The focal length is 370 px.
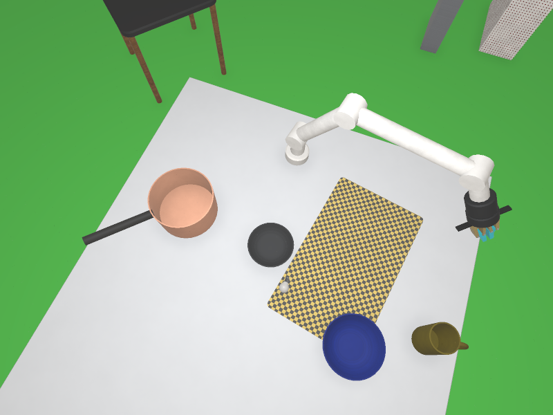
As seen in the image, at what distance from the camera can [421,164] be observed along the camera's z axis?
111.3 cm

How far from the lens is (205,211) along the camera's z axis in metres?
1.05

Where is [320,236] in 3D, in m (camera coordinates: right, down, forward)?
(0.121, 0.081, 1.024)

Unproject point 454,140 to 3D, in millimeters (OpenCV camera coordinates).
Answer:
(901, -338, 1884)

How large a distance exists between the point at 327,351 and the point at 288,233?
309mm

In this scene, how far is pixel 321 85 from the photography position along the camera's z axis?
6.589ft

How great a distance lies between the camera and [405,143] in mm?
800

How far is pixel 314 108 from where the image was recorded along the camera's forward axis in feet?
6.40

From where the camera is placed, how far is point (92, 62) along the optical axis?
205.5cm

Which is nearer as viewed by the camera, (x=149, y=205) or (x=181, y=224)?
(x=149, y=205)

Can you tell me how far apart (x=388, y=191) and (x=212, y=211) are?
0.51 m

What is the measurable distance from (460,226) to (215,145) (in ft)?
2.33

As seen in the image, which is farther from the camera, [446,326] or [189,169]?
[189,169]

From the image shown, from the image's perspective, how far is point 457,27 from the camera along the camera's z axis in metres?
2.17

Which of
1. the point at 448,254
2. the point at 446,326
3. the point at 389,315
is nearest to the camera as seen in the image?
the point at 446,326

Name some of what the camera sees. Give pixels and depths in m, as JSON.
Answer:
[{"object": "mug", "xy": [439, 338], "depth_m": 0.913}, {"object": "pot", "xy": [173, 206], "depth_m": 1.051}, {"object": "bowl", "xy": [270, 245], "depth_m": 1.011}]

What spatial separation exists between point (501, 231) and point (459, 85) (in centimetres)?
83.2

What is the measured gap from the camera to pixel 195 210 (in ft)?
3.43
